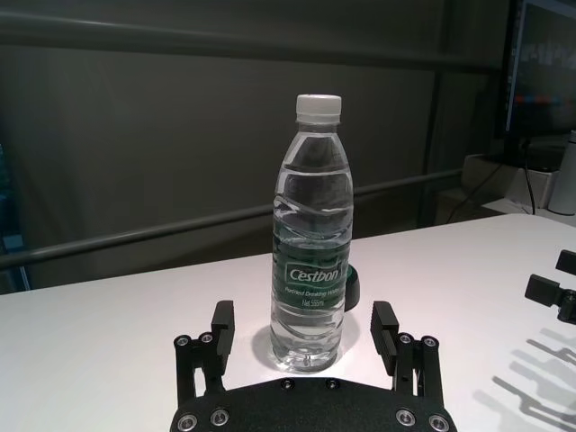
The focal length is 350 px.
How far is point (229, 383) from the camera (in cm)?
29.2
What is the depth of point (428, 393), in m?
0.122
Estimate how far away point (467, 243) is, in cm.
57.1
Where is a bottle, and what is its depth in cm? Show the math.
Location: (315, 193)
Endpoints: (274, 231), (351, 235)
Size in the image = sqrt((351 - 274)^2 + (235 - 231)^2) = 77 px
Actual size: about 6.1 cm
Distance from the camera = focal length * actual size / size in the image = 350 * 6.1 / 77 = 27.7 cm
